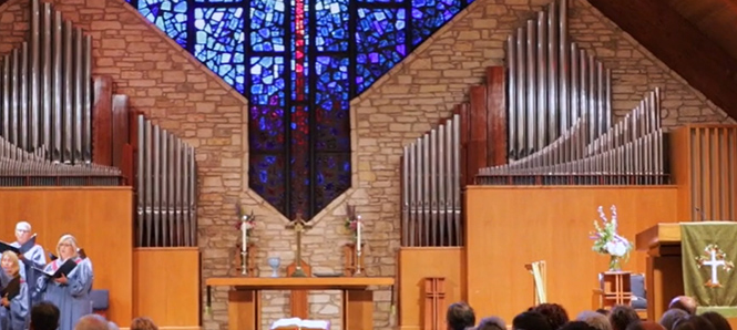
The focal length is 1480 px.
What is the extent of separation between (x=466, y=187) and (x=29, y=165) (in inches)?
182

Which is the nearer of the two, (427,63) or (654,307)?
(654,307)

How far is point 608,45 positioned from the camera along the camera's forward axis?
1660 centimetres

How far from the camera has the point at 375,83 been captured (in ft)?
54.8

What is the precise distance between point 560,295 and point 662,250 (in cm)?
330

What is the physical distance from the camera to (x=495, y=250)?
1556cm

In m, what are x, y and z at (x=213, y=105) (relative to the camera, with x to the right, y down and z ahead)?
(-1.74, -0.67, 16.62)

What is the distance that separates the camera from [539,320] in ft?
21.9

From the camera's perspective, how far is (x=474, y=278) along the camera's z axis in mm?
15499

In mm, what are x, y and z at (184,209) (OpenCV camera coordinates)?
(-1984, 484, 15910)

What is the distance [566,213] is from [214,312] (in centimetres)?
403

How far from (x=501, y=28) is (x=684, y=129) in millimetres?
2390

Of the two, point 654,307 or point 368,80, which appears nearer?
point 654,307

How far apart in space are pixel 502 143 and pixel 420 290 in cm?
182

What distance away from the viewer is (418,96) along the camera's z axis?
16.7 m

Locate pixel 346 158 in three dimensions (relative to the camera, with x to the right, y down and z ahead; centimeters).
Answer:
(-25, -7, 1676)

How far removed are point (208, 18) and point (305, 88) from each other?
1.36 metres

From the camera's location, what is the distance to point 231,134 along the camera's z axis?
16.6 m

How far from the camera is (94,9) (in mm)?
16511

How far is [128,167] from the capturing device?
15.7 meters
